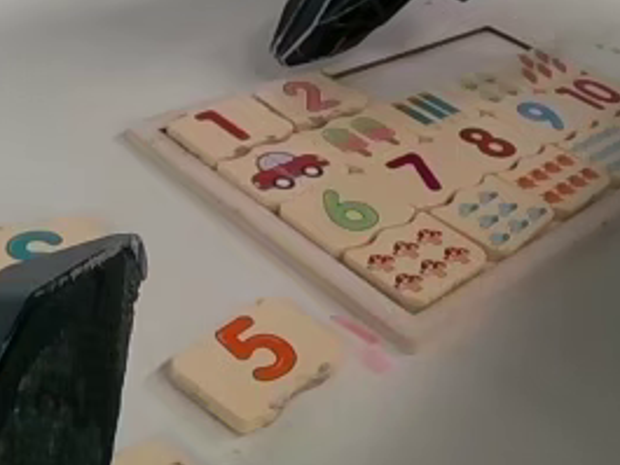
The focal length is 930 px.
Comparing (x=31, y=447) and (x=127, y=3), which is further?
(x=127, y=3)

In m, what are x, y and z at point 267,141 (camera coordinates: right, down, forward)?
(-0.014, -0.030, 0.303)

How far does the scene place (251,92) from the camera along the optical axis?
328 mm

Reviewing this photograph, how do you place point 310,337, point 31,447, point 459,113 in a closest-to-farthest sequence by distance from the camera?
1. point 31,447
2. point 310,337
3. point 459,113

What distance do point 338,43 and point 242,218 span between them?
0.112 m

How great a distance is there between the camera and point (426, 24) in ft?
1.349

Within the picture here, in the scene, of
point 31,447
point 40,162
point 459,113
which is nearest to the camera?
point 31,447

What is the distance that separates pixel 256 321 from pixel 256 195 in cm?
5.5

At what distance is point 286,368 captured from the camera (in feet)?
0.735

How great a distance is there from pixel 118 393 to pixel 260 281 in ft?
0.504

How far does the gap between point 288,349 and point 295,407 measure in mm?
17

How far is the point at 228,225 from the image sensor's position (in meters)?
0.269

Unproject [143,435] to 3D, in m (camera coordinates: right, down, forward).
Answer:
(-0.035, 0.043, 0.205)

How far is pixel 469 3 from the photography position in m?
0.438

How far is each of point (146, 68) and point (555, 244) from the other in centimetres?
16.1

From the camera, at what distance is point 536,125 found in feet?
1.110

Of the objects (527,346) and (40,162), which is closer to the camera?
(527,346)

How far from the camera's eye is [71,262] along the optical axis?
9.1 centimetres

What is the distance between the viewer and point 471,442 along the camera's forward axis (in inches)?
8.49

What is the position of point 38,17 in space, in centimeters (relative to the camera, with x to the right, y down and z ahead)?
(-10.6, -8.5, 36.4)

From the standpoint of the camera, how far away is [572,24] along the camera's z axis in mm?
437

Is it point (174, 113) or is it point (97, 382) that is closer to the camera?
point (97, 382)
